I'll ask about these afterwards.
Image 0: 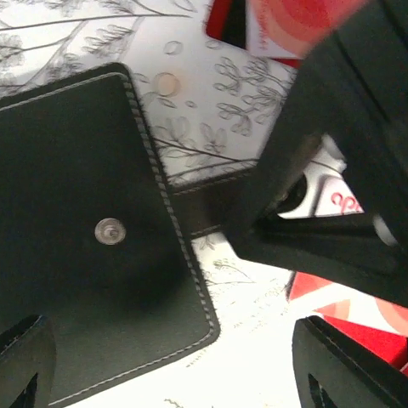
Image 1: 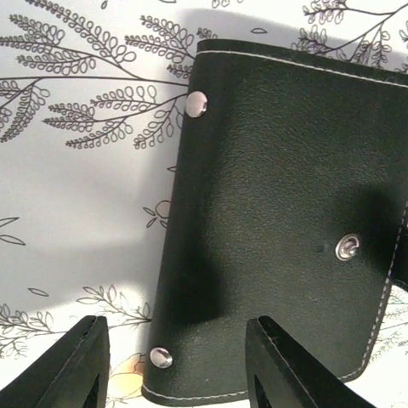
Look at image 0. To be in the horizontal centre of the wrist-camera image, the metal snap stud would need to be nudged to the right.
